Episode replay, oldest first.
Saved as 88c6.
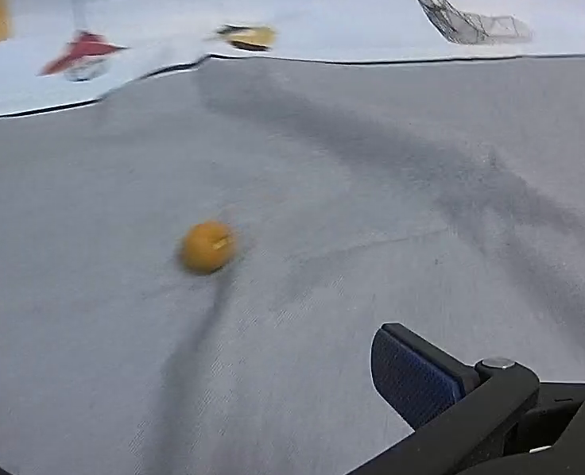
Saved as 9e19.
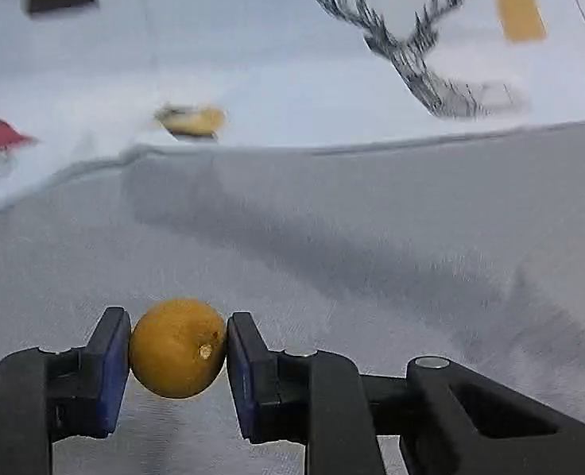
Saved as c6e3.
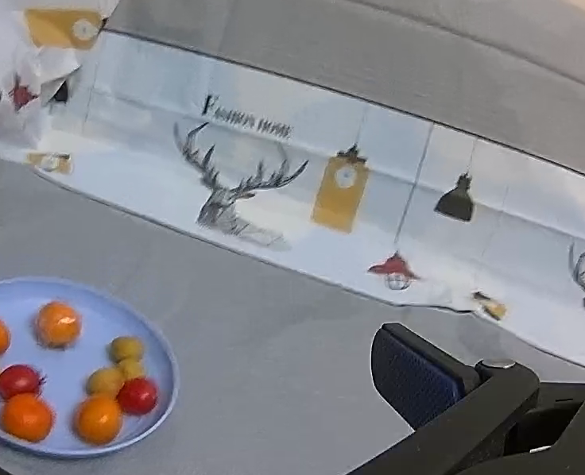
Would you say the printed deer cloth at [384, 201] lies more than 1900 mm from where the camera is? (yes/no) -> no
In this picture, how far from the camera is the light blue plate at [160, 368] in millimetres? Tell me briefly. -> About 480 mm.
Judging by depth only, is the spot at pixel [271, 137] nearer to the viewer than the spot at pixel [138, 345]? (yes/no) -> no
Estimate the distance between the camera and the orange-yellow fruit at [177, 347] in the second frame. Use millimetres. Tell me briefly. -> About 121 mm from the camera.
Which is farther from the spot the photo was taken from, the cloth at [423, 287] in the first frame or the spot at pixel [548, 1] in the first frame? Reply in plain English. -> The spot at pixel [548, 1] in the first frame, I'd say.
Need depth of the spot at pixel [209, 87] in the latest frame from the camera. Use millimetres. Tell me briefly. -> Looks like 790 mm.
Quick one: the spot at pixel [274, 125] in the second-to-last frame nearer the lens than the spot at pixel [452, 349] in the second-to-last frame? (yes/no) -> no
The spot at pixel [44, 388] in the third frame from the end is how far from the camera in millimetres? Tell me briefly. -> Maybe 245 mm.
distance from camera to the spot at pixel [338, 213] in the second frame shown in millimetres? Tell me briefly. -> Maybe 327 mm.
